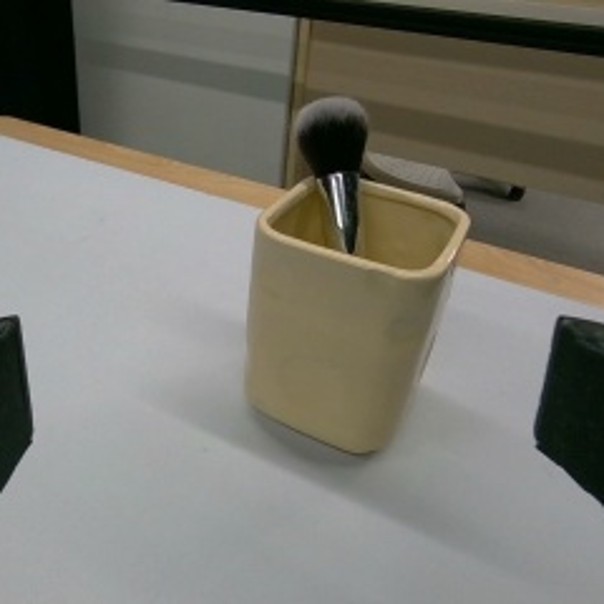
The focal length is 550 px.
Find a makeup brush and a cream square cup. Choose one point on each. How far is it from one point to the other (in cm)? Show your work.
Makeup brush: at (333, 119), depth ≈ 25.2 cm
Cream square cup: at (343, 308), depth ≈ 21.9 cm
Gap in the image plane ≈ 8.7 cm
Depth gap = 25.2 - 21.9 = 3.3 cm
Total distance = sqrt(gap in the image plane^2 + depth gap^2) = sqrt(8.7^2 + 3.3^2) = 9.3 cm
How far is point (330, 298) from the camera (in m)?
0.220
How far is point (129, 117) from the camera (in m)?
1.838
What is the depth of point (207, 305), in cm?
36.7
